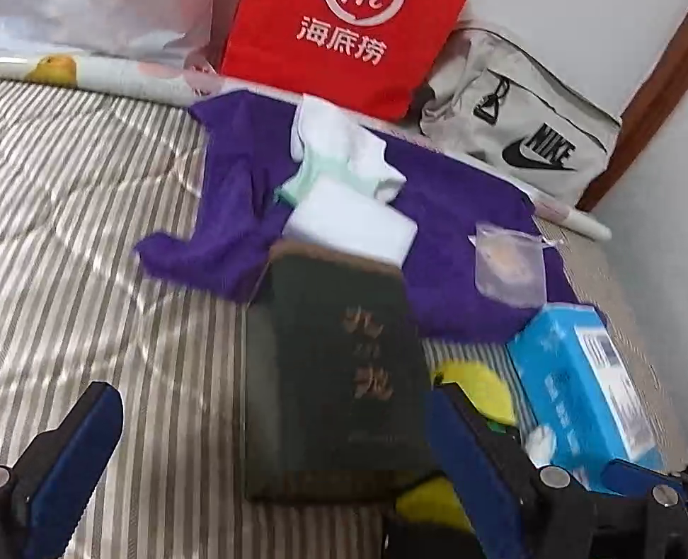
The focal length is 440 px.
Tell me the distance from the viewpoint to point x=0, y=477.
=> around 5.8 cm
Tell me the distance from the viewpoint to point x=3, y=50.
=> around 26.8 cm
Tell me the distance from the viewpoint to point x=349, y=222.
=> around 28.4 cm
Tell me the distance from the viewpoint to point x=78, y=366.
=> around 18.6 cm
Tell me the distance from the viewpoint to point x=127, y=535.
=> around 14.8 cm
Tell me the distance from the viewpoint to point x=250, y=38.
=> around 39.8 cm
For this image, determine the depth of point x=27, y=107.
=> around 27.8 cm
